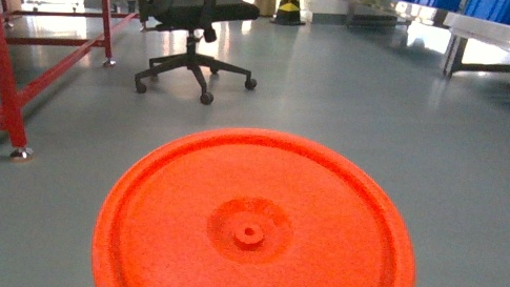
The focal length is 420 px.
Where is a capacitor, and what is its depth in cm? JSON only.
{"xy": [255, 264], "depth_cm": 6.4}
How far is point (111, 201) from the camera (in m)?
0.068
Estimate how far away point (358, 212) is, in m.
0.067
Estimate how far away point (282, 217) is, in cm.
6.7
